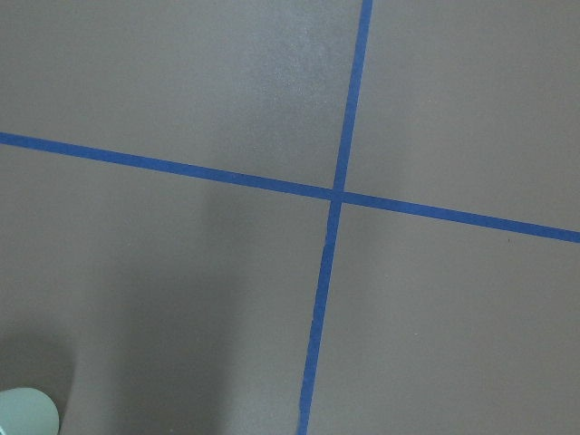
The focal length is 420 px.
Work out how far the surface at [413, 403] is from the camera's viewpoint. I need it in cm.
35.9 cm

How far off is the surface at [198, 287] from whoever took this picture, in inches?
14.0 in

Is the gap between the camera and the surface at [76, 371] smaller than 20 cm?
No

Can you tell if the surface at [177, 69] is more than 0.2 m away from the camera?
Yes

